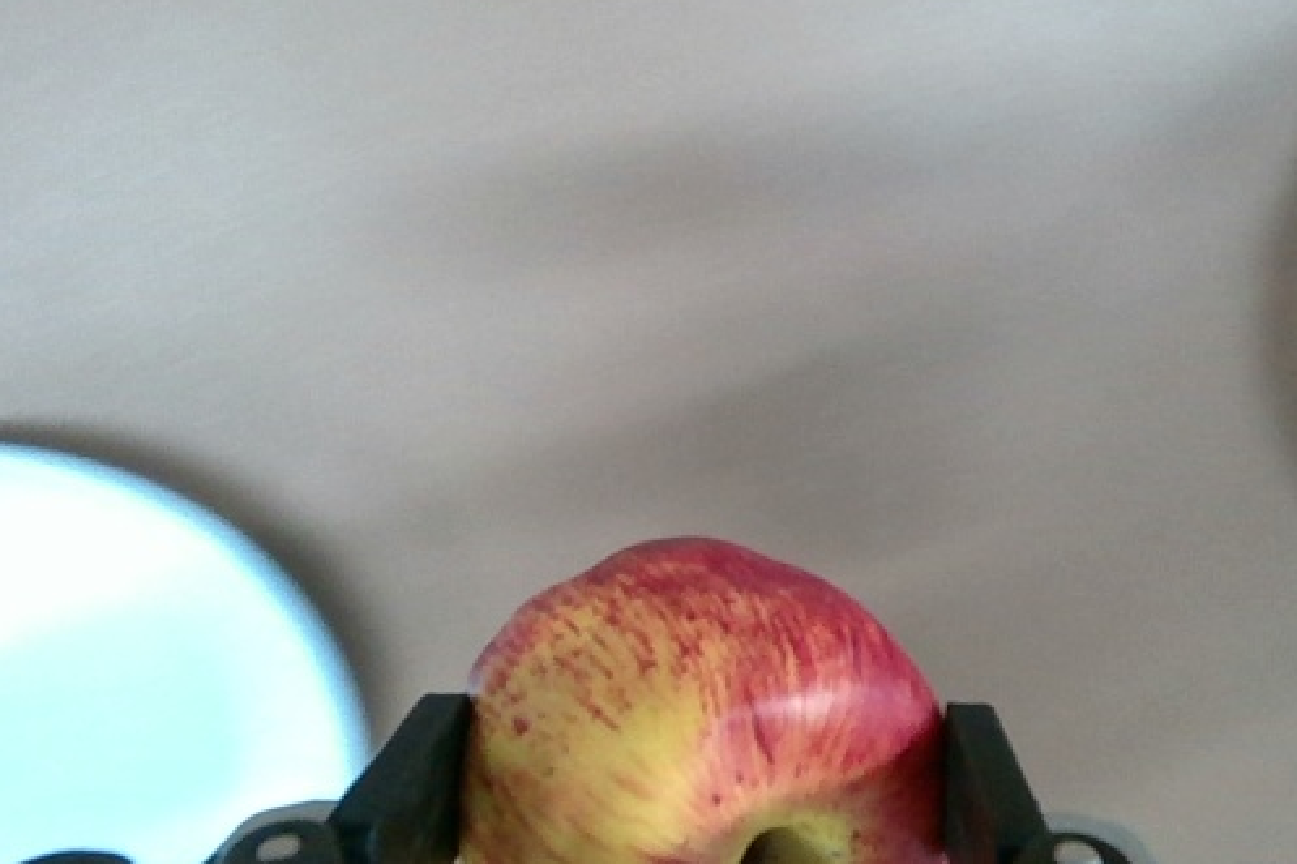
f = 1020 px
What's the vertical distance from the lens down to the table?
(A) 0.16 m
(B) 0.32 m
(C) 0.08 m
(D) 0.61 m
(B) 0.32 m
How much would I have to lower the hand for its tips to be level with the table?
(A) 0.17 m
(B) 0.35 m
(A) 0.17 m
